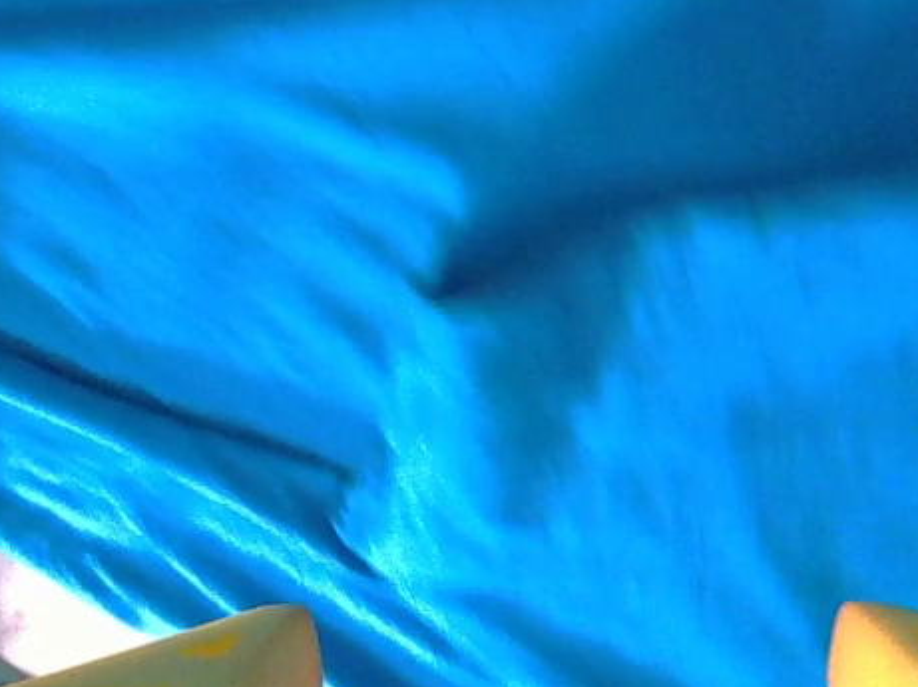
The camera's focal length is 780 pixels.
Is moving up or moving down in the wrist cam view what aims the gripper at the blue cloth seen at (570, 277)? It has to go up to point at the blue cloth seen at (570, 277).
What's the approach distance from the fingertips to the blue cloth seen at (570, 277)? 3.4 inches.
